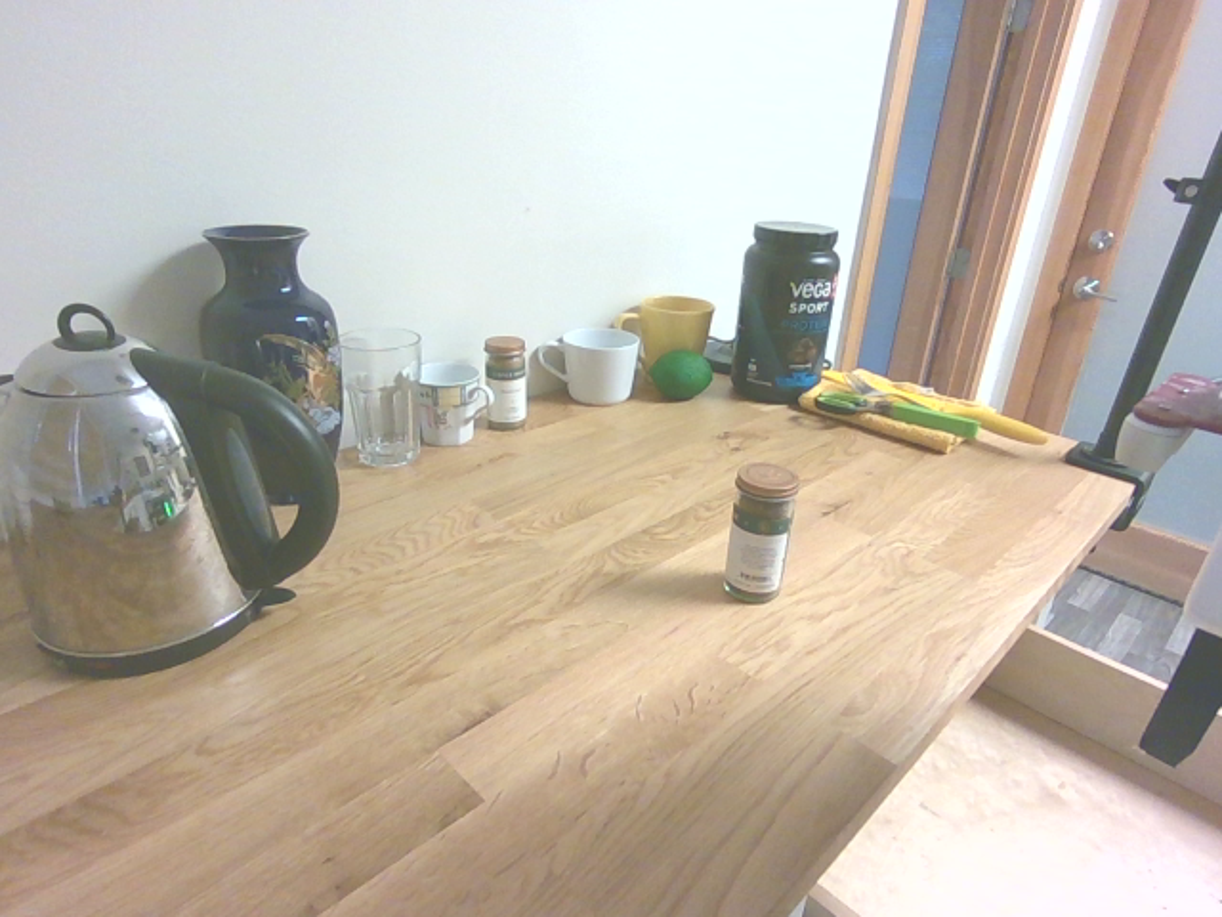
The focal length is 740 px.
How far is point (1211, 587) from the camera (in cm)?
30.6
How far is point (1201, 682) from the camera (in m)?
0.354
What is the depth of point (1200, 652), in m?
0.349
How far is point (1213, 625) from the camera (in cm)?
31.0
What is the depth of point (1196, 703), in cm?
35.9
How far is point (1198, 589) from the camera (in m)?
0.310
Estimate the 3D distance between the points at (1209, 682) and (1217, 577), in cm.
8.1
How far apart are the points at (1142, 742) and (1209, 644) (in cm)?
7.4
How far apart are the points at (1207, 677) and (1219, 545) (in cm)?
8.9
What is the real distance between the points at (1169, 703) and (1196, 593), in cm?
9.3
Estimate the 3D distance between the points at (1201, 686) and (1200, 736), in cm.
3.0
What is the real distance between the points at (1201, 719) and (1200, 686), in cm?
1.9
